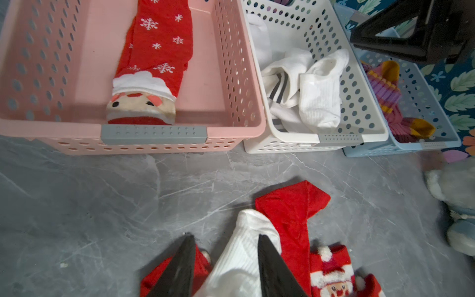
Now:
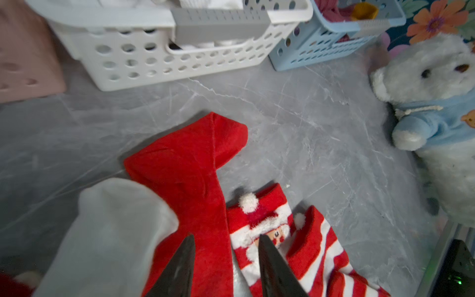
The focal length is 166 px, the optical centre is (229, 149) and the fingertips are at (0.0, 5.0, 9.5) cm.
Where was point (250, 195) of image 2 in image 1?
[326, 248]
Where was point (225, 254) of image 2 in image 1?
[306, 287]
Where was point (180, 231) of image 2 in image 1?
[281, 258]
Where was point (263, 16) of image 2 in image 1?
[359, 138]
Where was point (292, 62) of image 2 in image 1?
[361, 154]
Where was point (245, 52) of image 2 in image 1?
[333, 146]
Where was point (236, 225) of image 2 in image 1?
[314, 267]
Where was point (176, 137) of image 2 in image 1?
[285, 192]
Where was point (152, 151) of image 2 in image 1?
[272, 198]
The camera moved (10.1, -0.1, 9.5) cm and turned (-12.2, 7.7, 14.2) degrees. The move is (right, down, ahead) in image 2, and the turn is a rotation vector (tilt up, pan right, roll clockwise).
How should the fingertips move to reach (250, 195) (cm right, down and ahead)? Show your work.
Same point in image 1: (326, 248)
Lens distortion: small
Without the rotation = (326, 248) rotated by (12.2, -7.7, -14.2) degrees = (306, 181)
Shift in x = 306 - 250 = 56 px
Pixels from centre = 306 - 229 = 77 px
Depth = (focal length × move right - pixels from centre × move ahead) / shift = (166 × 10.1 - 77 × 9.5) / 56 = (1676.6 - 731.5) / 56 = 945.1 / 56 = 16.9 cm
Right of the camera ≈ 2.1 cm
Down from the camera ≈ 4.4 cm
Offset = (right, down, depth) - fingertips = (2.1, 4.4, 16.9) - (0.0, 5.0, 9.5) = (2.1, -0.6, 7.4) cm
If I closed now, would that point be between the fingertips? no
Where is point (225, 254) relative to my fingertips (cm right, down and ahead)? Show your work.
Same point in image 1: (306, 287)
Lens distortion: small
Without the rotation = (306, 287) rotated by (12.2, -7.7, -14.2) degrees = (295, 215)
Shift in x = 295 - 225 = 70 px
Pixels from centre = 295 - 229 = 66 px
Depth = (focal length × move right - pixels from centre × move ahead) / shift = (166 × 10.1 - 66 × 9.5) / 70 = (1676.6 - 627) / 70 = 1049.6 / 70 = 15.0 cm
Right of the camera ≈ -0.3 cm
Down from the camera ≈ 8.9 cm
Offset = (right, down, depth) - fingertips = (-0.3, 8.9, 15.0) - (0.0, 5.0, 9.5) = (-0.3, 3.9, 5.5) cm
If I closed now, would that point be between the fingertips? no
